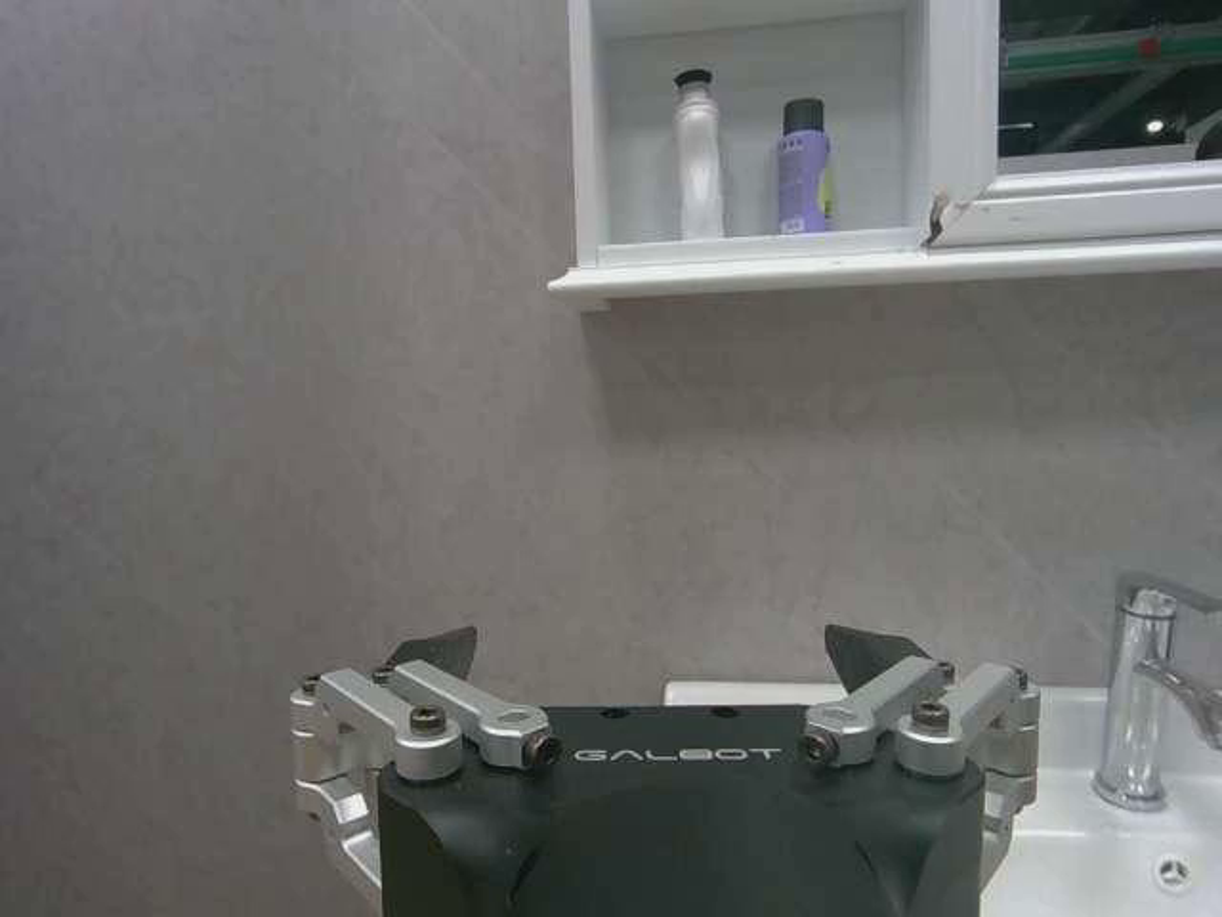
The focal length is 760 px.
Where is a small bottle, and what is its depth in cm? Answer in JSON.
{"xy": [697, 115], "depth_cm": 62.9}
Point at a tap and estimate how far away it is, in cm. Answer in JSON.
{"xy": [1142, 673], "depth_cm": 60.5}
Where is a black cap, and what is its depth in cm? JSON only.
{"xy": [804, 113], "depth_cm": 63.4}
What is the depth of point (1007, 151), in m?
0.599
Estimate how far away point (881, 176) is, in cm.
67.5
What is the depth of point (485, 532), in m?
0.769
